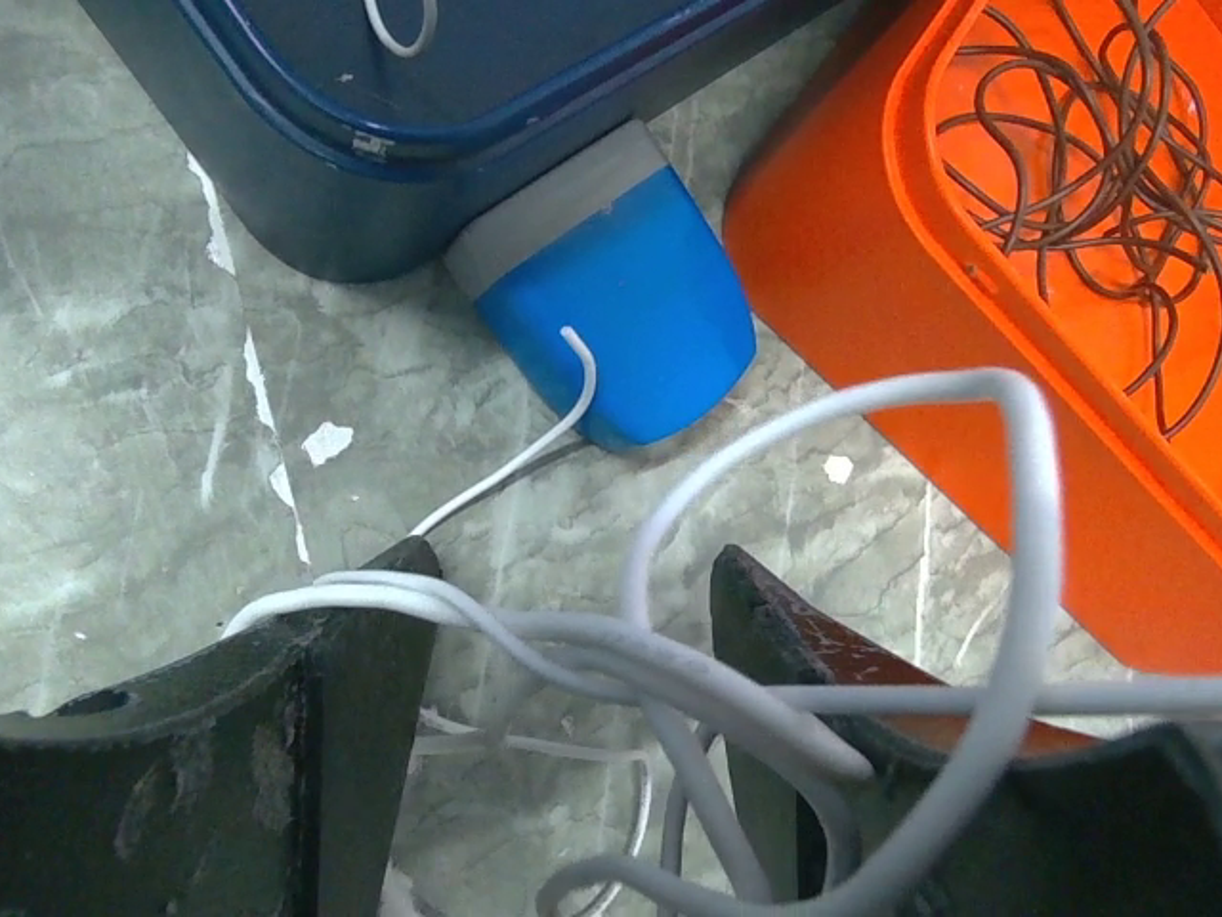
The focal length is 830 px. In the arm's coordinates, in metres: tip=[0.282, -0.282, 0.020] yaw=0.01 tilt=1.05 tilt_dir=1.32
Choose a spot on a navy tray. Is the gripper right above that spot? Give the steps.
Navy tray: pixel (358, 144)
Going straight down, the gripper lands at: (542, 559)
Error right in the picture: about -0.045 m
Error up in the picture: about 0.049 m
Picture right, in the arm's axes = (cos(yaw), sin(yaw)) = (cos(0.01), sin(0.01)) = (1.000, 0.010)
Picture up, in the arm's axes = (-sin(yaw), cos(yaw)) = (-0.010, 1.000)
Move = error right * picture right + error up * picture up = -0.045 * (1.000, 0.010) + 0.049 * (-0.010, 1.000) = (-0.045, 0.049) m
New position = tip + move = (0.282, -0.282) + (-0.045, 0.049) = (0.237, -0.233) m
Distance to move = sqrt((-0.045)^2 + 0.049^2) = 0.067 m
Lined up (within 0.02 m)? 0.067 >= 0.02, so no
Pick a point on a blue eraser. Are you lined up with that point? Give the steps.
Blue eraser: pixel (594, 256)
Going straight down, the gripper lands at: (542, 559)
Error right in the picture: about 0.001 m
Error up in the picture: about 0.054 m
Picture right, in the arm's axes = (cos(yaw), sin(yaw)) = (cos(0.01), sin(0.01)) = (1.000, 0.010)
Picture up, in the arm's axes = (-sin(yaw), cos(yaw)) = (-0.010, 1.000)
Move = error right * picture right + error up * picture up = 0.001 * (1.000, 0.010) + 0.054 * (-0.010, 1.000) = (0.000, 0.054) m
New position = tip + move = (0.282, -0.282) + (0.000, 0.054) = (0.282, -0.228) m
Distance to move = sqrt(0.000^2 + 0.054^2) = 0.054 m
Lined up (within 0.02 m)? 0.054 >= 0.02, so no
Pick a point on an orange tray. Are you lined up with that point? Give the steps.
Orange tray: pixel (854, 239)
Going straight down, the gripper lands at: (542, 559)
Error right in the picture: about 0.044 m
Error up in the picture: about 0.058 m
Picture right, in the arm's axes = (cos(yaw), sin(yaw)) = (cos(0.01), sin(0.01)) = (1.000, 0.010)
Picture up, in the arm's axes = (-sin(yaw), cos(yaw)) = (-0.010, 1.000)
Move = error right * picture right + error up * picture up = 0.044 * (1.000, 0.010) + 0.058 * (-0.010, 1.000) = (0.043, 0.058) m
New position = tip + move = (0.282, -0.282) + (0.043, 0.058) = (0.325, -0.224) m
Distance to move = sqrt(0.043^2 + 0.058^2) = 0.072 m
Lined up (within 0.02 m)? 0.072 >= 0.02, so no
